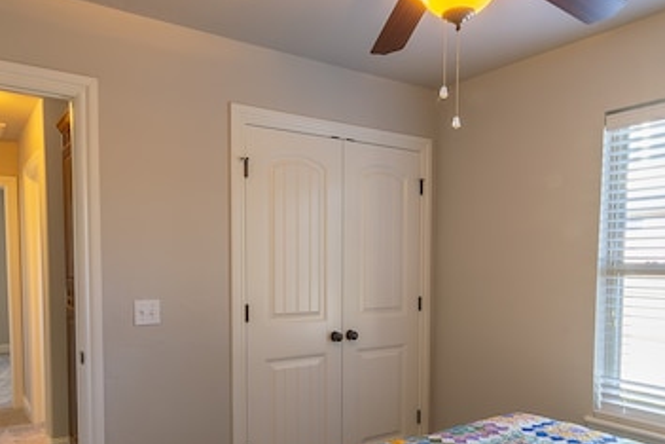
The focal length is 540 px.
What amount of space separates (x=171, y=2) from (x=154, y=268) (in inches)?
46.4

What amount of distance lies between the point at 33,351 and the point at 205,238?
2.68 metres

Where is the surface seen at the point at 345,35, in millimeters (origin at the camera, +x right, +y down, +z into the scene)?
(65, -904, 2816)

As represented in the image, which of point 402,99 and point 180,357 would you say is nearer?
point 180,357

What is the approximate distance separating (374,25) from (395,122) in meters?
0.89

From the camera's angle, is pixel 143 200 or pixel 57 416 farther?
pixel 57 416

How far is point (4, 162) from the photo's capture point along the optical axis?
4959 millimetres

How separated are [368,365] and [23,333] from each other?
3339 millimetres

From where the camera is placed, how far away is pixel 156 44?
2669 mm

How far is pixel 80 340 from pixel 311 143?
1.60m

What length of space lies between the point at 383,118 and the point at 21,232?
3449mm

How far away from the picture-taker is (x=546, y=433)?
204 centimetres

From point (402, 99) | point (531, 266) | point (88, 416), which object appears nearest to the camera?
point (88, 416)

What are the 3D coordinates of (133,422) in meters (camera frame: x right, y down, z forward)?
(-0.94, 0.94, 2.44)

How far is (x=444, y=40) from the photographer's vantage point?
288cm

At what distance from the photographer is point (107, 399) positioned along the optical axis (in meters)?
2.38

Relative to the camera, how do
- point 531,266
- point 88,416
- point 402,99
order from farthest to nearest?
1. point 402,99
2. point 531,266
3. point 88,416

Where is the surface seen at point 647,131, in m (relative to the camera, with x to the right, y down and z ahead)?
(1.47, -0.41, 2.61)

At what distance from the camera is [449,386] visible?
343 centimetres

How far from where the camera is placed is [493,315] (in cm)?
319

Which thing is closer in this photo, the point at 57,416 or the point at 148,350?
the point at 148,350

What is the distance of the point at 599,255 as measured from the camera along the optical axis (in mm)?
2702

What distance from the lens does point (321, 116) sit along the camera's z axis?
3200 millimetres
